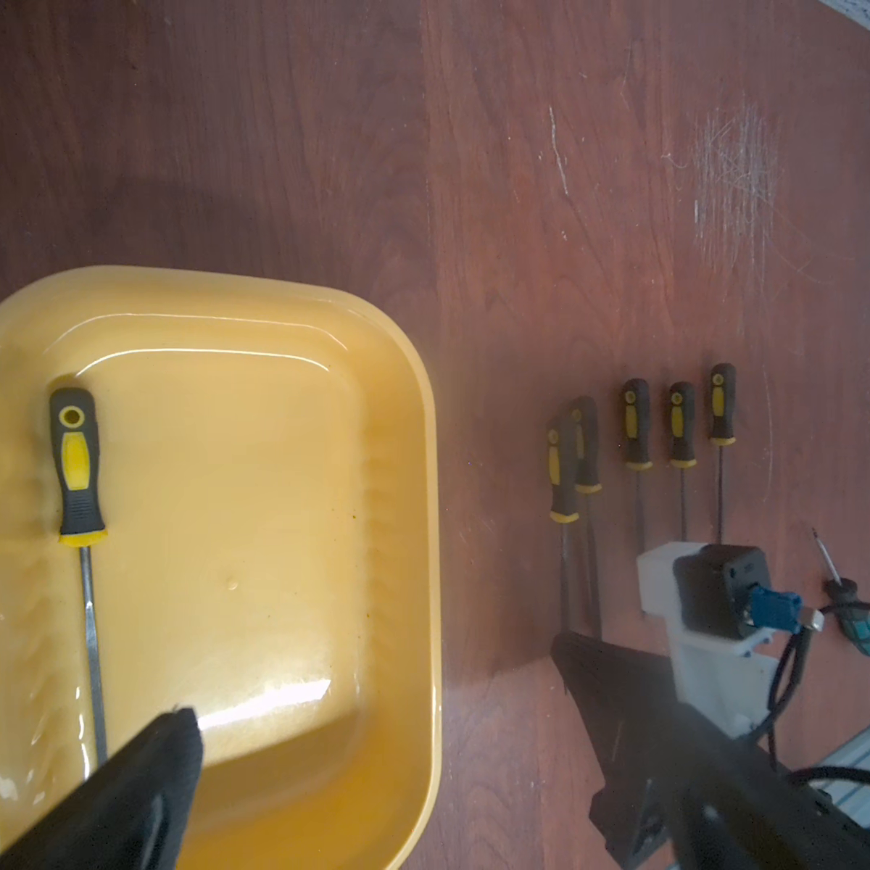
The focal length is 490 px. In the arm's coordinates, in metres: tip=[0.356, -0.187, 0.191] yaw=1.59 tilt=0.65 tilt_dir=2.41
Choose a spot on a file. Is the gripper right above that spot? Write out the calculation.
File: at (75, 467)
Where the gripper would land: (274, 545)
Offset right in the picture: about -0.081 m
Offset up in the picture: about 0.042 m
Picture right, in the arm's axes = (cos(yaw), sin(yaw)) = (cos(1.59), sin(1.59)) = (-0.019, 1.000)
Picture up, in the arm's axes = (-sin(yaw), cos(yaw)) = (-1.000, -0.019)
Move = offset right * picture right + offset up * picture up = -0.081 * (-0.019, 1.000) + 0.042 * (-1.000, -0.019) = (-0.040, -0.082) m
Target = tip + move = (0.356, -0.187) + (-0.040, -0.082) = (0.316, -0.269) m
Distance to move = sqrt((-0.040)^2 + (-0.082)^2) = 0.091 m
Lined up (within 0.02 m)? 0.091 >= 0.02, so no
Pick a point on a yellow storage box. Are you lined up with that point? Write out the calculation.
Yellow storage box: at (196, 287)
Where the gripper would land: (274, 545)
Offset right in the picture: about -0.037 m
Offset up in the picture: about 0.105 m
Picture right, in the arm's axes = (cos(yaw), sin(yaw)) = (cos(1.59), sin(1.59)) = (-0.019, 1.000)
Picture up, in the arm's axes = (-sin(yaw), cos(yaw)) = (-1.000, -0.019)
Move = offset right * picture right + offset up * picture up = -0.037 * (-0.019, 1.000) + 0.105 * (-1.000, -0.019) = (-0.104, -0.039) m
Target = tip + move = (0.356, -0.187) + (-0.104, -0.039) = (0.252, -0.226) m
Distance to move = sqrt((-0.104)^2 + (-0.039)^2) = 0.111 m
Lined up (within 0.02 m)? 0.111 >= 0.02, so no
